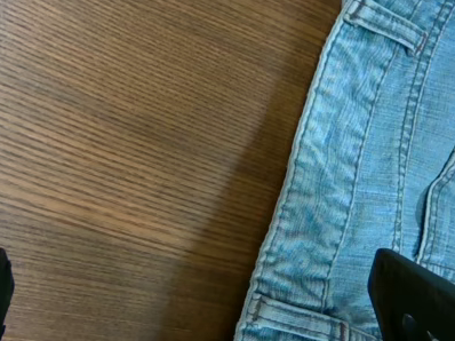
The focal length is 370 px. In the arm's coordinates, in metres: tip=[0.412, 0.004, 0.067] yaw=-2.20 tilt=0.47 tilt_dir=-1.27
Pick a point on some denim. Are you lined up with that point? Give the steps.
Denim: at (423, 179)
Spot straight below the gripper: (142, 194)
Offset right in the image ~ 0.163 m
Offset up in the image ~ -0.001 m
Image right, in the arm's axes = (cos(yaw), sin(yaw)) = (cos(-2.20), sin(-2.20)) = (-0.589, -0.808)
Image up, in the arm's axes = (-sin(yaw), cos(yaw)) = (0.808, -0.589)
Move = offset right * image right + offset up * image up = 0.163 * (-0.589, -0.808) + (-0.001) * (0.808, -0.589) = (-0.097, -0.131) m
Goal = tip + move = (0.412, 0.004) + (-0.097, -0.131) = (0.315, -0.127) m
Length of the move = sqrt((-0.097)**2 + (-0.131)**2) = 0.163 m
Lined up (within 0.02 m)? 0.163 >= 0.02, so no
